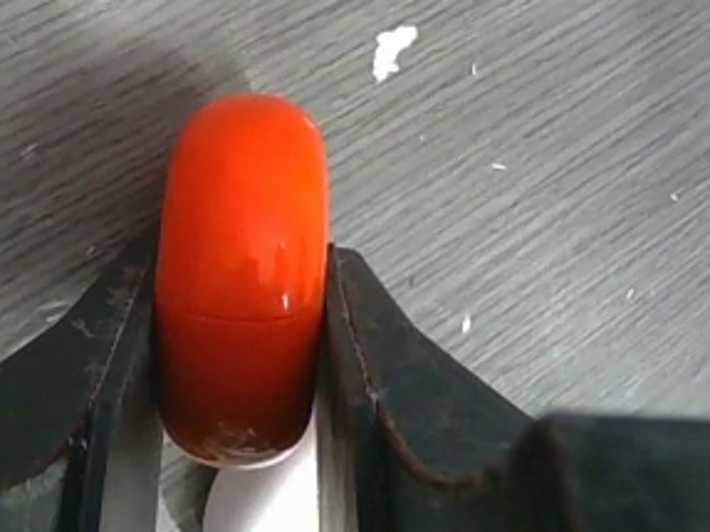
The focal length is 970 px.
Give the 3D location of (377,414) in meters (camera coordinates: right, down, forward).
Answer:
(0.002, 0.012, 0.085)

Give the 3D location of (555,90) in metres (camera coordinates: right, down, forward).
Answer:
(0.038, -0.034, 0.187)

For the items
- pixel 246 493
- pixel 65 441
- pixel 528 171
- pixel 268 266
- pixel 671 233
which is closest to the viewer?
pixel 65 441

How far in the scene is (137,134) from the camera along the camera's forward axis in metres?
0.139

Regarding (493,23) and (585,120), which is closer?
(493,23)

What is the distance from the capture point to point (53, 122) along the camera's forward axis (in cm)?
13.0

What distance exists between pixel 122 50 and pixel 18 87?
0.051ft

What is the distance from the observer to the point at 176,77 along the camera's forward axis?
0.456ft

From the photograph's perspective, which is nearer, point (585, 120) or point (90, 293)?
point (90, 293)

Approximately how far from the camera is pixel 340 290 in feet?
0.398

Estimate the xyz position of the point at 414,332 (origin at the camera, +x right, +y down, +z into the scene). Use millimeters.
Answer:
(6, 7, 108)

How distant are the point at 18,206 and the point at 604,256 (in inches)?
5.16

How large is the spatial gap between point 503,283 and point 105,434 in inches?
5.09

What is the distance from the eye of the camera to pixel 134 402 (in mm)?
101

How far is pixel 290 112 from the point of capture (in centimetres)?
12.2

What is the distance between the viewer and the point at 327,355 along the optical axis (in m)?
0.111

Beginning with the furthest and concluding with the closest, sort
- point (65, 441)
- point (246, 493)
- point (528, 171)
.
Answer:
point (528, 171), point (246, 493), point (65, 441)

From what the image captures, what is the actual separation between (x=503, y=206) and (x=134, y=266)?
0.285ft

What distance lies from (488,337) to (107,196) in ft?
0.307

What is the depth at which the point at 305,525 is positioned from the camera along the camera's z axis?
169 millimetres

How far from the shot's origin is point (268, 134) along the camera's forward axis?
0.116 m

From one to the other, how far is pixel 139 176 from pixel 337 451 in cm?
6.2

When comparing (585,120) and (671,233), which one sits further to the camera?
(671,233)
